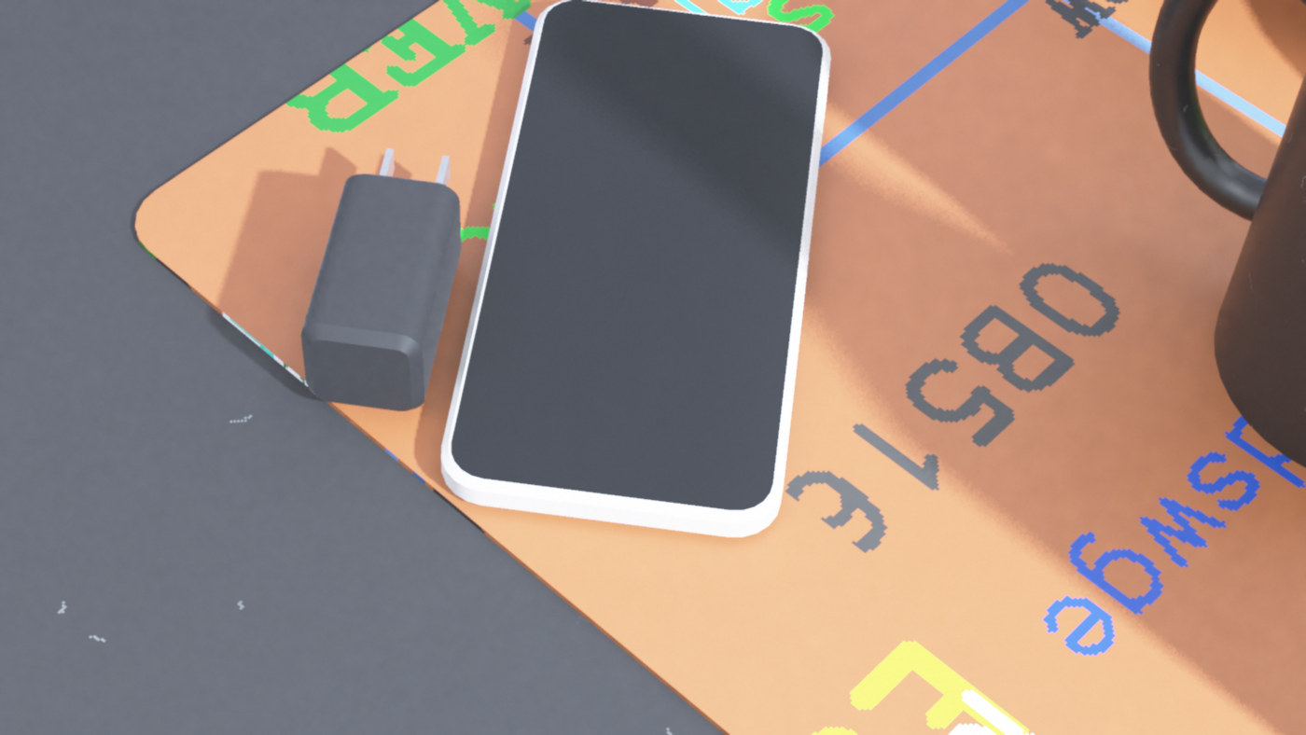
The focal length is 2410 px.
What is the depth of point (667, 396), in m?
0.509
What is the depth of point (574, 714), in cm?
47.2
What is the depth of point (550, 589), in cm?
48.9
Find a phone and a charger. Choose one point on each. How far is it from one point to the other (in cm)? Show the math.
Phone: pixel (645, 272), depth ≈ 53.0 cm
Charger: pixel (382, 290), depth ≈ 50.1 cm
Difference across the image ≈ 5.5 cm
Depth difference = 53.0 − 50.1 = 2.9 cm
Total distance = √(difference across the image² + depth difference²) = √(5.5² + 2.9²) = 6.2 cm
